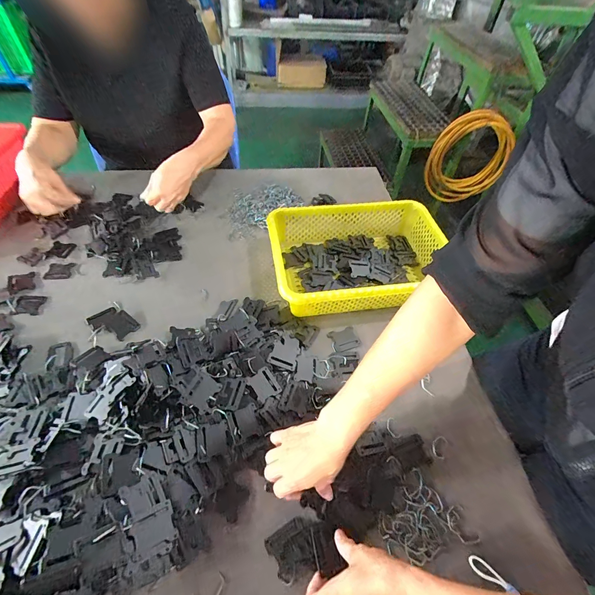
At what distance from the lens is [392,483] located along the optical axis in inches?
17.42

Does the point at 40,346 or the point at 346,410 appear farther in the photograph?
the point at 40,346

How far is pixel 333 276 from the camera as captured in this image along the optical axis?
2.241 ft

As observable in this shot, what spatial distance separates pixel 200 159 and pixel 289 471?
635mm

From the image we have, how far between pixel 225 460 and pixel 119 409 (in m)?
0.172

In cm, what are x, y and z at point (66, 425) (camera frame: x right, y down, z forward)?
(-33.0, 18.3, 45.3)

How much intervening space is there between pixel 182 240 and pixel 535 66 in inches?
61.31

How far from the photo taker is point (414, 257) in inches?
28.95

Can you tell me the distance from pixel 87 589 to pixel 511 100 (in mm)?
2188

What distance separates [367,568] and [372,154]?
2.302m

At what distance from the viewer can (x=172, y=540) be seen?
38.1 cm

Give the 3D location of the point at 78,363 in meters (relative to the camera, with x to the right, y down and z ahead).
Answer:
(-0.357, 0.109, 0.519)

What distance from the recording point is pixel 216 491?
0.419 metres

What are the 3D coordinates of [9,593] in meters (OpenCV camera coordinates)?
(-0.307, 0.316, 0.339)

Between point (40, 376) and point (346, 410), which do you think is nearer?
point (346, 410)

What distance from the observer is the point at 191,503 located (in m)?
0.406

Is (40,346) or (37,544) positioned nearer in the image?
(37,544)

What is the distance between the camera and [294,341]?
568 millimetres

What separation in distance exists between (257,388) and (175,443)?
0.137 metres

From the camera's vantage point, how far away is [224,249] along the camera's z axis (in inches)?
28.98

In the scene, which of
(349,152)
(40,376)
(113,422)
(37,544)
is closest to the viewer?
(37,544)

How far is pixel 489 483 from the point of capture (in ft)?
1.459

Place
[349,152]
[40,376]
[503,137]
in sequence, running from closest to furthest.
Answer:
[40,376] < [503,137] < [349,152]
